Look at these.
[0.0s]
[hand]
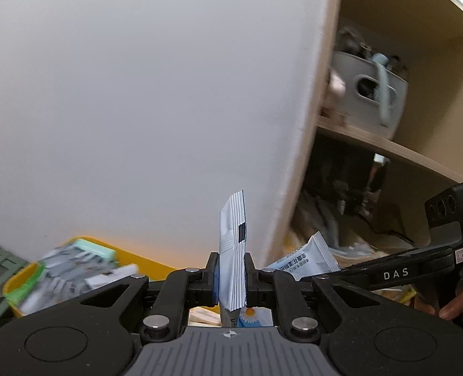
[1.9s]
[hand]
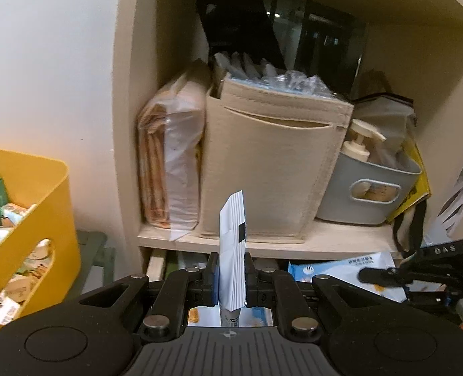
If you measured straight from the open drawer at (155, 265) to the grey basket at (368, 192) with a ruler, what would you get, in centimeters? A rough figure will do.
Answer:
29
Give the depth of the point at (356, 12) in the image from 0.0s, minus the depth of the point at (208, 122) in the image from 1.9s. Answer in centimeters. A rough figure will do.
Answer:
20
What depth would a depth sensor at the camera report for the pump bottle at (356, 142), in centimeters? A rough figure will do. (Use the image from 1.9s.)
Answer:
30
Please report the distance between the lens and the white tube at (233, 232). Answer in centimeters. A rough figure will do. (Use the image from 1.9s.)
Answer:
12
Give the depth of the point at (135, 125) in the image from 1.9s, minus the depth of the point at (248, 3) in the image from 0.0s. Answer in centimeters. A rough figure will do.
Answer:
-7
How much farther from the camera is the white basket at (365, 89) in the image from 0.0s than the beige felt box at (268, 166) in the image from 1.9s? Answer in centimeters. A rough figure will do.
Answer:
10
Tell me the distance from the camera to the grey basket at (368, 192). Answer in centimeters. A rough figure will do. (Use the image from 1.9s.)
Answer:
30
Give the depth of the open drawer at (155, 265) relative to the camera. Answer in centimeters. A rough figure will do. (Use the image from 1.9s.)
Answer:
28
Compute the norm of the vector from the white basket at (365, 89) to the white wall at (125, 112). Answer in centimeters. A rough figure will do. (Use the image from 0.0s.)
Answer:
37
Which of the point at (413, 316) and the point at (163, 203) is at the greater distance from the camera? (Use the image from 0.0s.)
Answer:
point at (163, 203)
